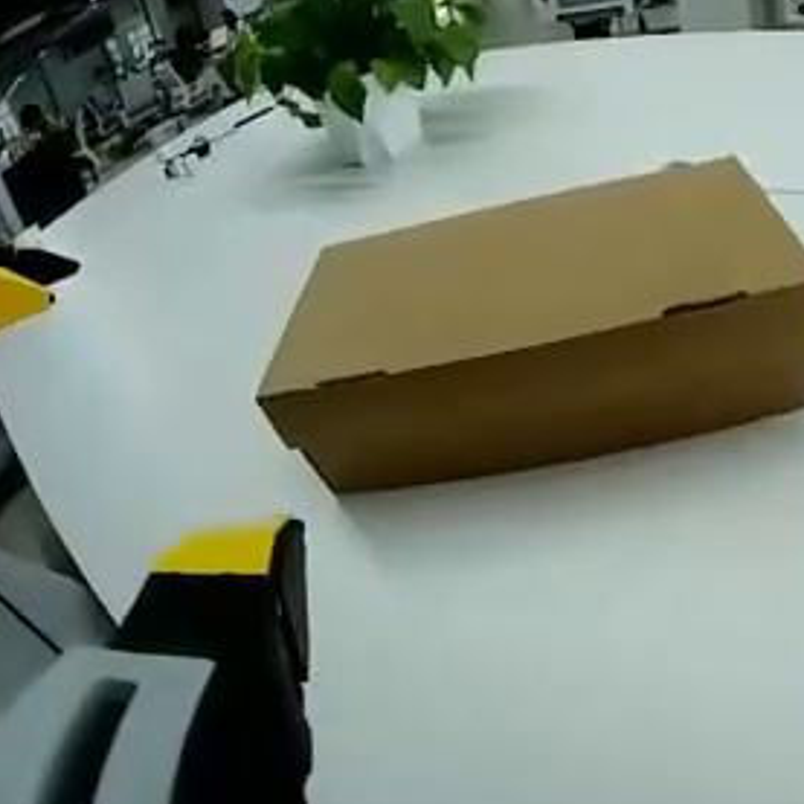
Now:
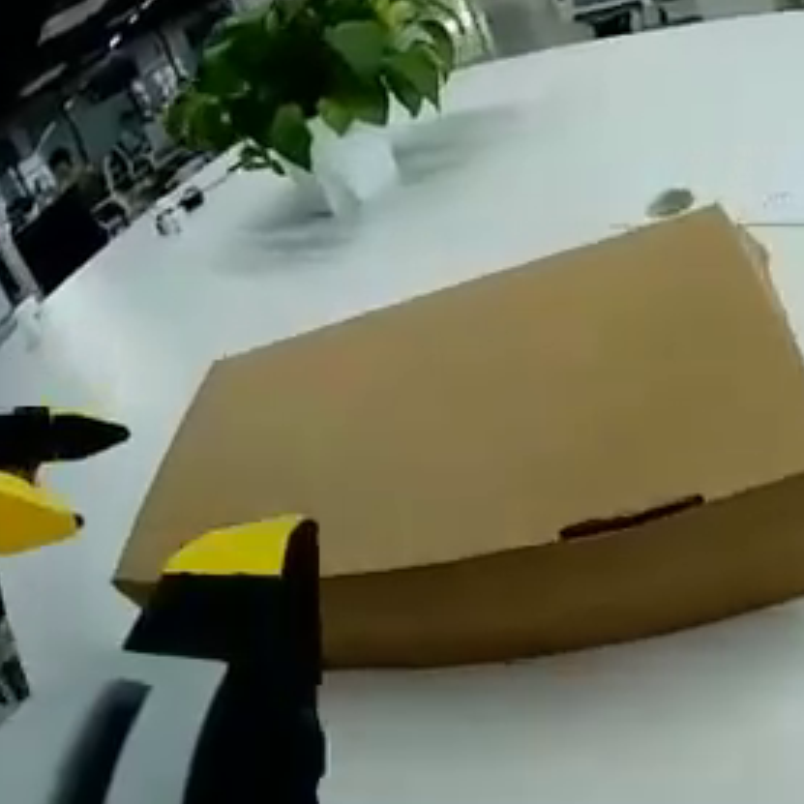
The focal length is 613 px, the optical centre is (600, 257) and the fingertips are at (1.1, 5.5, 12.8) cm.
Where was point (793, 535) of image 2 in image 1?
[785, 342]
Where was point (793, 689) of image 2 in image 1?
[789, 471]
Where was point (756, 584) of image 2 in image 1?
[754, 392]
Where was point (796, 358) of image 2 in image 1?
[794, 236]
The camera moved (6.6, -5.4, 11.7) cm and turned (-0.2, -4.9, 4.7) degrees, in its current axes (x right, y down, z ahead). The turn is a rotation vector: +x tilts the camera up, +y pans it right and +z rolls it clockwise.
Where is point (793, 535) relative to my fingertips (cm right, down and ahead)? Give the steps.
Same point in image 1: (785, 342)
Lens distortion: too large to triangulate
Depth by eye ≈ 16.8 cm
Right of the camera ≈ 5.9 cm
Down from the camera ≈ 8.6 cm
From the fingertips = (right, down, depth) - fingertips = (5.9, 8.6, 16.8) - (1.1, 5.5, 12.8) = (4.8, 3.1, 4.0) cm
Would the fingertips close on that exact spot? no
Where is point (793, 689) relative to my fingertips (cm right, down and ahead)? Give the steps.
Same point in image 1: (789, 471)
Lens distortion: too large to triangulate
Depth by eye ≈ 17.0 cm
Right of the camera ≈ 6.9 cm
Down from the camera ≈ 15.4 cm
From the fingertips = (right, down, depth) - fingertips = (6.9, 15.4, 17.0) - (1.1, 5.5, 12.8) = (5.8, 9.9, 4.2) cm
Would the fingertips close on that exact spot? no
